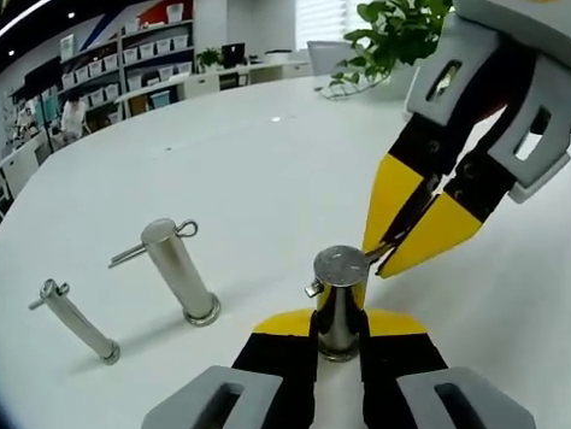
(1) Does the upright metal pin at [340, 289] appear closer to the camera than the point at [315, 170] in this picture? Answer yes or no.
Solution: Yes
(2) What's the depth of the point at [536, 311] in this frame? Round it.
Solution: Roughly 10 cm
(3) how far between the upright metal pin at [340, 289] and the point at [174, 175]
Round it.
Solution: Roughly 30 cm
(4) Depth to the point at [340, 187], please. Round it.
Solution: Roughly 25 cm
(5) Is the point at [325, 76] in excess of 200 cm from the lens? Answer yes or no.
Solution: No
